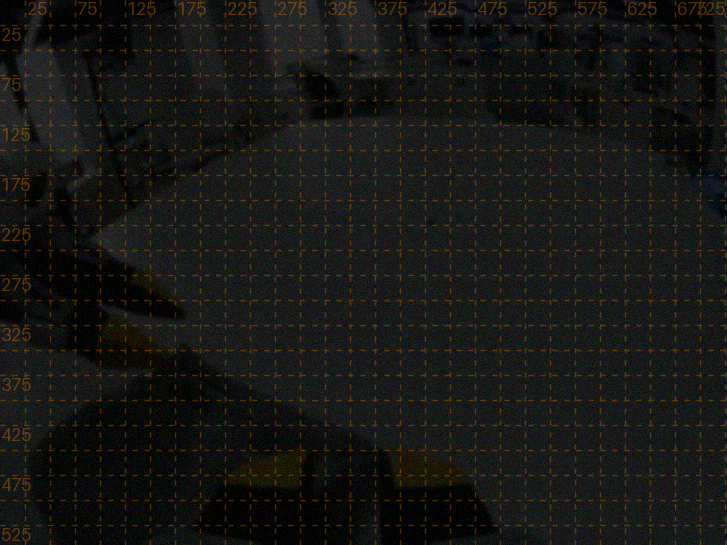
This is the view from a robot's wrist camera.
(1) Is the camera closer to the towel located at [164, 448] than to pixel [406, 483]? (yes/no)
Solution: No.
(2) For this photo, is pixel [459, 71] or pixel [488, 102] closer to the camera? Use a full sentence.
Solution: Comparing pixel [459, 71] and pixel [488, 102], the smaller distance from the camera belongs to pixel [488, 102].
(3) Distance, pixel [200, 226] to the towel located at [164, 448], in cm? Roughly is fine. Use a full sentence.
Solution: The straight-line distance between pixel [200, 226] and the towel located at [164, 448] is 42cm.
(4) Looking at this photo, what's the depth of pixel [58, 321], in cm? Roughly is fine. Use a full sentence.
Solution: From the viewpoint of this photo, pixel [58, 321] is 14cm away.
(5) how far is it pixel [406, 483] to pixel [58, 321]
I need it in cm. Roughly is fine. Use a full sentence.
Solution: The distance separating pixel [406, 483] and pixel [58, 321] is roughly 19cm.
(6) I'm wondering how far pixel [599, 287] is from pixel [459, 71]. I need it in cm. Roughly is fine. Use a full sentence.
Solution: From pixel [459, 71] to pixel [599, 287] it is 252cm.
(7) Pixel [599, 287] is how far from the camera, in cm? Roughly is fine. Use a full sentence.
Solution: Pixel [599, 287] appears at a camera distance of 27cm.
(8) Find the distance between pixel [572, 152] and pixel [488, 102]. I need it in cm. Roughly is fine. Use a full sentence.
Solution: The actual distance between pixel [572, 152] and pixel [488, 102] is close to 161cm.
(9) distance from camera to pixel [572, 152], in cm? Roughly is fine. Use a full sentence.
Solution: From the lens, pixel [572, 152] is about 58cm away.
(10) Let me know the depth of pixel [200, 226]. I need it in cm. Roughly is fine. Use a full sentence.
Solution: Pixel [200, 226] appears at a camera distance of 51cm.
